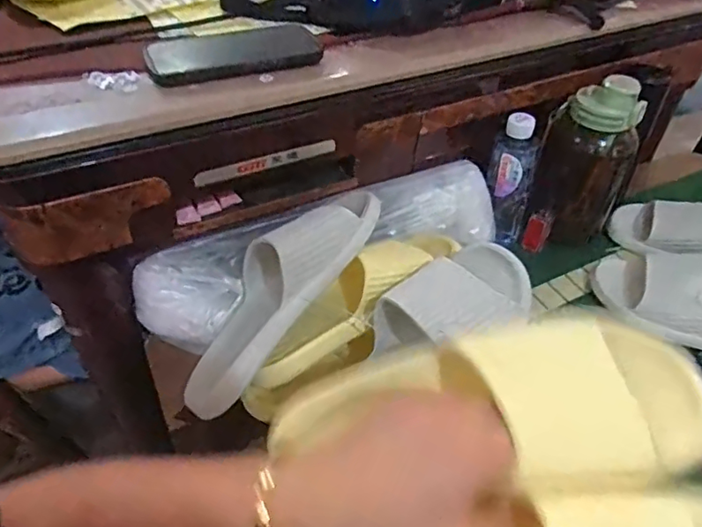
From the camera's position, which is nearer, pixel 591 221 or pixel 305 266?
pixel 305 266

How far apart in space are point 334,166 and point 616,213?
47.5cm

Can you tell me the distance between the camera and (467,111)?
64.7 cm

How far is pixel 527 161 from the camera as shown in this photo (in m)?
0.691

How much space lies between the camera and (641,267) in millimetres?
683

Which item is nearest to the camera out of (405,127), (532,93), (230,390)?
(230,390)

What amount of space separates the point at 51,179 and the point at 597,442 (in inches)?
17.52

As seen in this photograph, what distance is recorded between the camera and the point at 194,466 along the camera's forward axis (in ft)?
1.003

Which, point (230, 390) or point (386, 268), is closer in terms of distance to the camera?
point (230, 390)

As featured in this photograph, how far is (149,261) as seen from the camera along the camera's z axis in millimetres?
579

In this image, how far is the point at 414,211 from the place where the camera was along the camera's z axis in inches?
25.51

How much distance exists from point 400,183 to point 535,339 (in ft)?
1.162

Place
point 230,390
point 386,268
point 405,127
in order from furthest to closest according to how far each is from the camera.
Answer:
point 405,127
point 386,268
point 230,390

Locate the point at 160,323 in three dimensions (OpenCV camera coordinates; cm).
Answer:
(-21.0, 6.6, 60.5)

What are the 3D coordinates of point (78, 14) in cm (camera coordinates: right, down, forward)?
(-30.7, -28.1, 62.9)

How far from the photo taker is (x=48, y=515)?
296 mm

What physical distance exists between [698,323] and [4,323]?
2.619ft

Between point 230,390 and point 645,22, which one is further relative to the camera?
point 645,22

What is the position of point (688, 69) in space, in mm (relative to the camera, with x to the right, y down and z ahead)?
(509, -293, 827)

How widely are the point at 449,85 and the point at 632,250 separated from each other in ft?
1.135

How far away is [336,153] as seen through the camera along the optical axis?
59.6 centimetres

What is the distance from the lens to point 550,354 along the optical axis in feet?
1.060

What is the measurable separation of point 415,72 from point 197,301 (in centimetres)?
34.3
